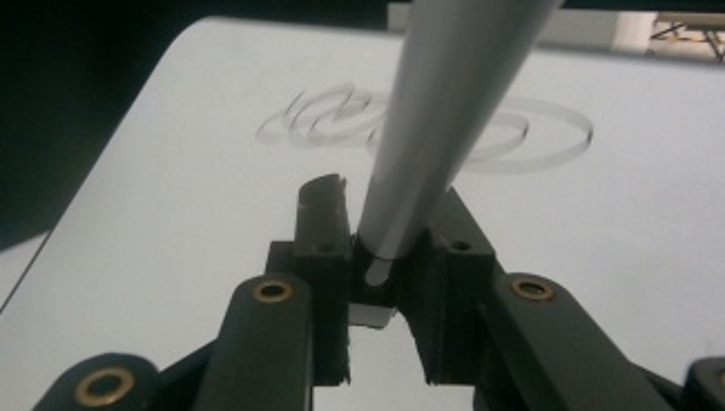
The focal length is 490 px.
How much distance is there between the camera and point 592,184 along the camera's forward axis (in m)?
0.178

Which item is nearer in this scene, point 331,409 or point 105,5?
point 331,409

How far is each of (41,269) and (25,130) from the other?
0.563 metres

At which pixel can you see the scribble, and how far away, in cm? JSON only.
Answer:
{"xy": [496, 146], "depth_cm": 20.2}

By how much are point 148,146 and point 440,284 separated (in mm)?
284

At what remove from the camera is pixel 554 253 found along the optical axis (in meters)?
0.173

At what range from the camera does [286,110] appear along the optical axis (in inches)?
10.35

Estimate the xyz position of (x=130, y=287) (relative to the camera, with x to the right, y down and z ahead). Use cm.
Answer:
(-12.8, 4.5, 26.1)

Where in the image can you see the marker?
(465,65)

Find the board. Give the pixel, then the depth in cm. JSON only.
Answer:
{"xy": [181, 208], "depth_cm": 26.8}

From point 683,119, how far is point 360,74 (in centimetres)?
14.0

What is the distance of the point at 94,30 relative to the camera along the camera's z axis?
0.821 m

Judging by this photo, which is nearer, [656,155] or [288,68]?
[656,155]

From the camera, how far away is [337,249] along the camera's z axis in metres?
0.079

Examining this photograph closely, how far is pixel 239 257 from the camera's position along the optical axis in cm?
23.4

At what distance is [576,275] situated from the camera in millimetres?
166

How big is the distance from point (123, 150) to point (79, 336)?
12.5 cm

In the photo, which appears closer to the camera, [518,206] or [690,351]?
[690,351]

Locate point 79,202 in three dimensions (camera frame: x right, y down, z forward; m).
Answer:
(-0.195, -0.002, 0.320)

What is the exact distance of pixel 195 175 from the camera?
0.275 metres
